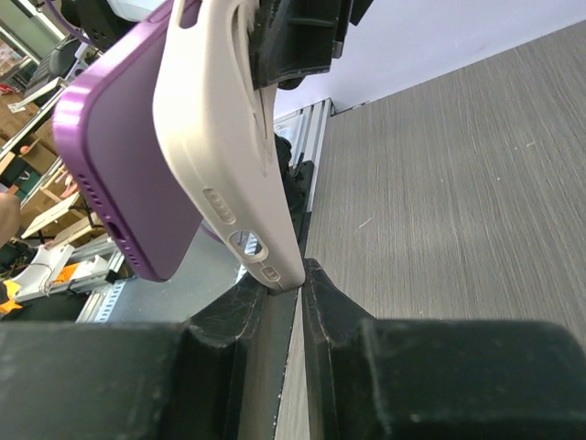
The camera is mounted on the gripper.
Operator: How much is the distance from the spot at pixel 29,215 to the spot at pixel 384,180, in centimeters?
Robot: 335.0 cm
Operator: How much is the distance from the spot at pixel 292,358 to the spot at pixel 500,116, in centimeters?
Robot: 46.0 cm
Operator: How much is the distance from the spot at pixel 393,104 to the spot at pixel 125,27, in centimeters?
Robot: 47.7 cm
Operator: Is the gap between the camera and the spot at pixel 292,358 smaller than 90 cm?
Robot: yes
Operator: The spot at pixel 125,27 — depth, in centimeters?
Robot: 40.3 cm
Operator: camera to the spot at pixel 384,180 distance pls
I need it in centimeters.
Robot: 57.7 cm
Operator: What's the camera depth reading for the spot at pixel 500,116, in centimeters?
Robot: 53.0 cm
